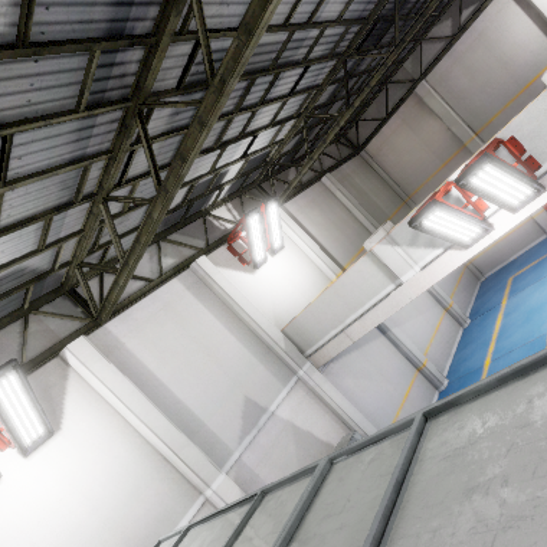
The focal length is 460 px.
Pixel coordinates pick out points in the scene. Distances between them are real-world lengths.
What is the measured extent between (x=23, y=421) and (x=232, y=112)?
22.7ft

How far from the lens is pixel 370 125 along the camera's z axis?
20640 millimetres

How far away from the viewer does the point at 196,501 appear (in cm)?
852

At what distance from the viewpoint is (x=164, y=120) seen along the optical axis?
7991mm

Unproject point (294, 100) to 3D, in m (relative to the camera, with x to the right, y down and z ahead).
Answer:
(0.57, -4.36, 12.45)

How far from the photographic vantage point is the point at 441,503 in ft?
6.75

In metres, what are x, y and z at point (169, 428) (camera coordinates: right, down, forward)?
(-2.05, 3.10, 8.89)

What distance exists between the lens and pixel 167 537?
19.5 feet

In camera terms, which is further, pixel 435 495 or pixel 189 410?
pixel 189 410

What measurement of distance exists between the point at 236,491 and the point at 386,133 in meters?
16.5

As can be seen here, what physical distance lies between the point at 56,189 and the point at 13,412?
11.7 ft

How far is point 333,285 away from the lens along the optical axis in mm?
10670

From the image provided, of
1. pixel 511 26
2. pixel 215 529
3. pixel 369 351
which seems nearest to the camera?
pixel 215 529

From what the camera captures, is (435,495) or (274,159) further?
(274,159)

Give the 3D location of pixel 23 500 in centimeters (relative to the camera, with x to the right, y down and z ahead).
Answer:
(-401, 367, 719)

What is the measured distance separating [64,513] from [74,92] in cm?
636

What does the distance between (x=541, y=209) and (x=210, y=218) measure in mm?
13371

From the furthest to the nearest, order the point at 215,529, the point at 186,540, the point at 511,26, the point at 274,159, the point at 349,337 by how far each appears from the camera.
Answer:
the point at 511,26 > the point at 274,159 > the point at 349,337 > the point at 186,540 > the point at 215,529

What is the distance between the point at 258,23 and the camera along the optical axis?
537cm

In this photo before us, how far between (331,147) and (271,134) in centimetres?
762

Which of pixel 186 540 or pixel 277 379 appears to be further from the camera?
pixel 277 379

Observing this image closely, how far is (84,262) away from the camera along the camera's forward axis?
30.1 ft

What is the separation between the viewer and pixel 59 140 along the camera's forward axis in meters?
6.26
